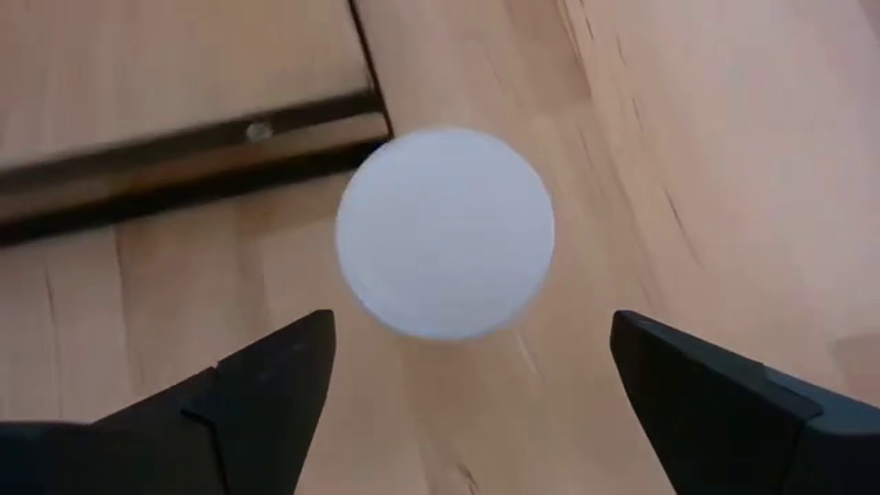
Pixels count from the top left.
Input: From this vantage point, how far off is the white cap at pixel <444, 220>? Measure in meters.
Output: 0.086 metres
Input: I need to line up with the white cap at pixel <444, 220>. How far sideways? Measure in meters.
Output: 0.009 metres left
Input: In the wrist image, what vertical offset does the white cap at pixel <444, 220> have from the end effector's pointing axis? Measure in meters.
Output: 0.031 metres up
